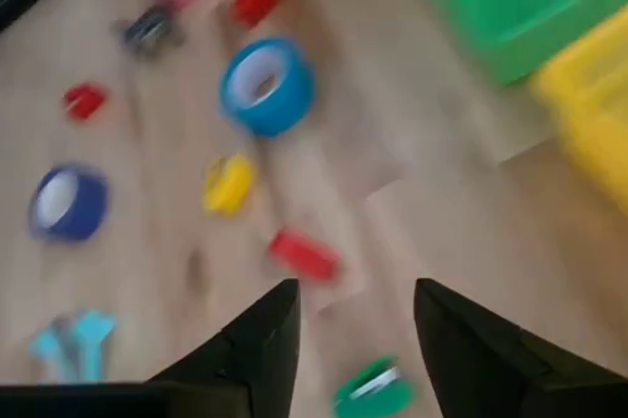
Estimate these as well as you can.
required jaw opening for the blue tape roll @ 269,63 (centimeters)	5.9
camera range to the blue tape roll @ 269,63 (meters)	0.275
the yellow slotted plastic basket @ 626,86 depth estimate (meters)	0.184
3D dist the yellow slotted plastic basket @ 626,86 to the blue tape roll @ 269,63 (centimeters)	20.5
